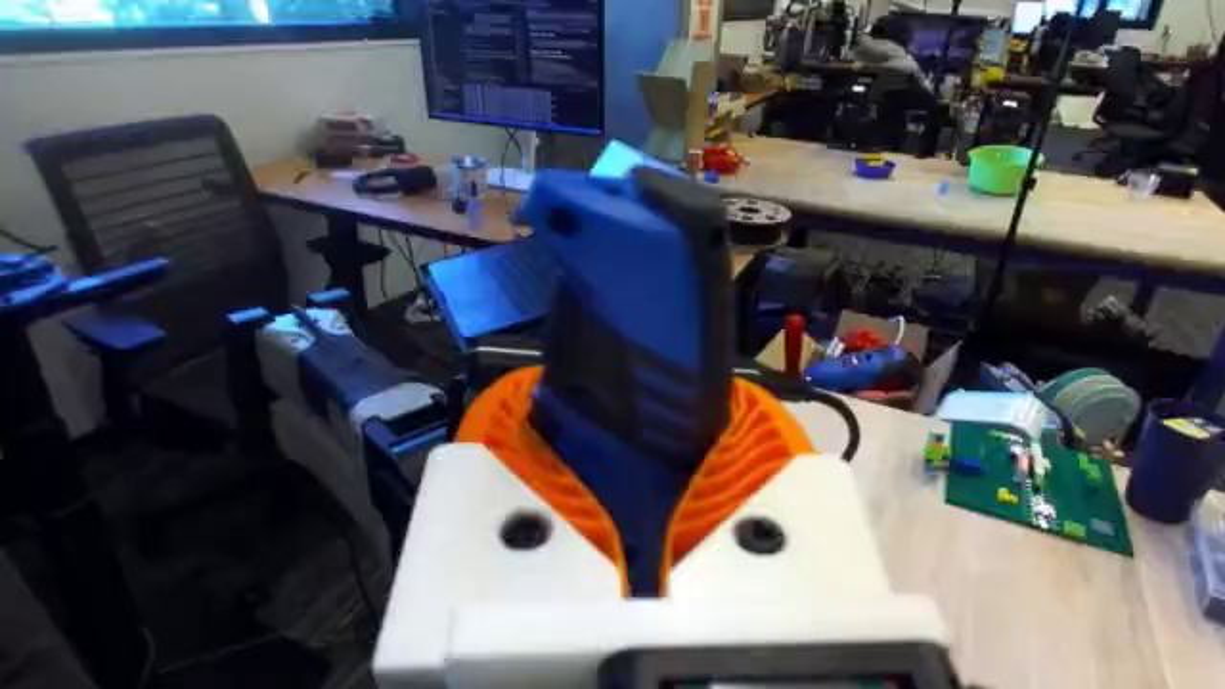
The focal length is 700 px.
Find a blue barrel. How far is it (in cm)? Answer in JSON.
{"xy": [1180, 460], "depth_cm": 65.6}
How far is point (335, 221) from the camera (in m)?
1.837
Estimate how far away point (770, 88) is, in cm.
399.1
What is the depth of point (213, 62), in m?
2.085
